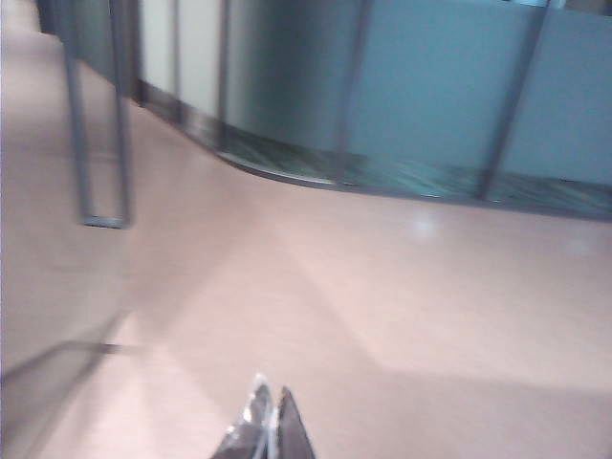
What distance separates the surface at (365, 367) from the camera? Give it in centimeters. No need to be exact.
~136 cm

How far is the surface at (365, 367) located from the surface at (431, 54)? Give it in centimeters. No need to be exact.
~172 cm

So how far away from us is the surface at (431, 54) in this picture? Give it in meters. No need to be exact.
~2.30 m

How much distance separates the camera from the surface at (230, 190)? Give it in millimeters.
~2444 mm

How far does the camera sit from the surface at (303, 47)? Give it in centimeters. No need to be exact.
~237 cm

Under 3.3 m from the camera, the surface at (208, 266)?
Yes

